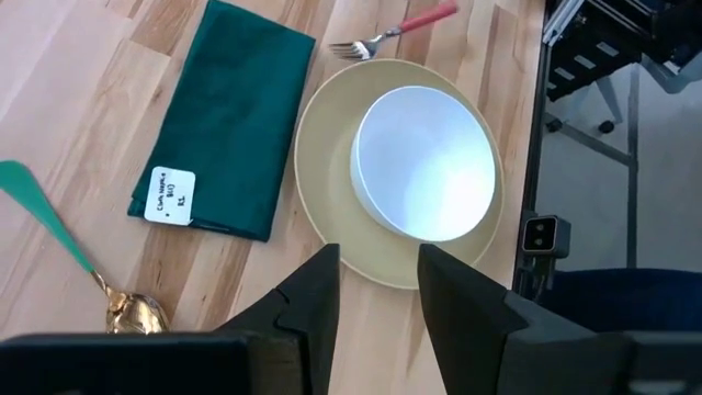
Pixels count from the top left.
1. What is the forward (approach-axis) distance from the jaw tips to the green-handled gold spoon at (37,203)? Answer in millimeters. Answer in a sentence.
Only counting the approach direction, the green-handled gold spoon at (37,203) is forward of the fingertip plane by 171 millimeters.
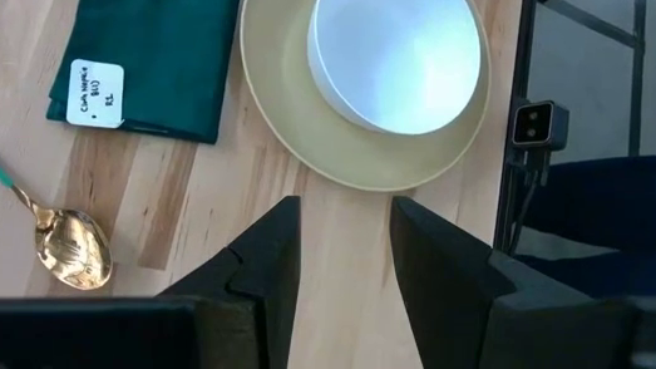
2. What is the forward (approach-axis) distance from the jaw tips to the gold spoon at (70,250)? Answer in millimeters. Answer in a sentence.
Only counting the approach direction, the gold spoon at (70,250) is forward of the fingertip plane by 141 millimeters.
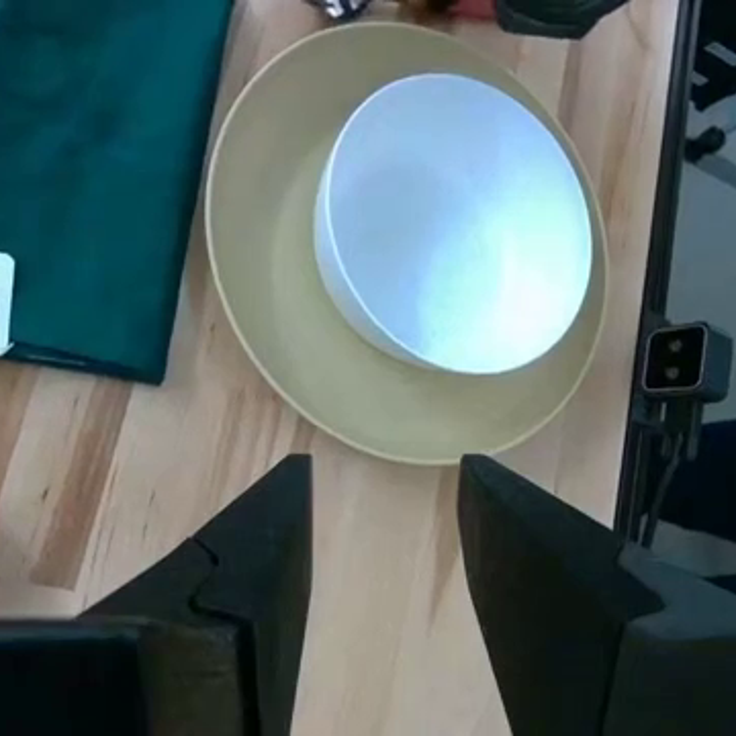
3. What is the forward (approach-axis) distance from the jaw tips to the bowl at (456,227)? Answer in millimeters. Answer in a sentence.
Only counting the approach direction, the bowl at (456,227) is forward of the fingertip plane by 314 millimeters.
